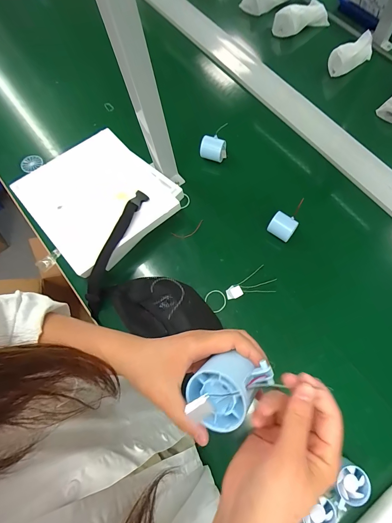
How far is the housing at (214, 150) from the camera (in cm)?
70.6
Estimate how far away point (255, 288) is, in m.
0.587
